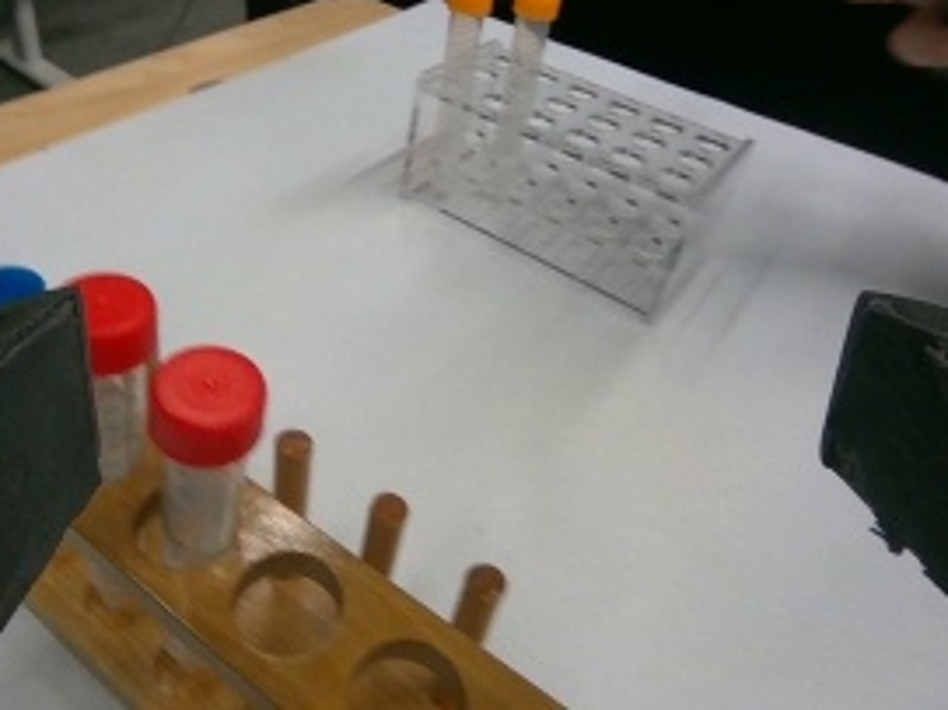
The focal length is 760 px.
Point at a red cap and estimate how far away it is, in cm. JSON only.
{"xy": [204, 382], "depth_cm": 13.7}
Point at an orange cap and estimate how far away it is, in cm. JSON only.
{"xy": [533, 1], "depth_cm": 36.3}
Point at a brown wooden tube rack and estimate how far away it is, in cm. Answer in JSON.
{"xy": [281, 627], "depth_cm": 16.1}
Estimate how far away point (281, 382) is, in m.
0.315
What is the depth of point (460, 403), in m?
0.317
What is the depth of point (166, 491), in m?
0.147
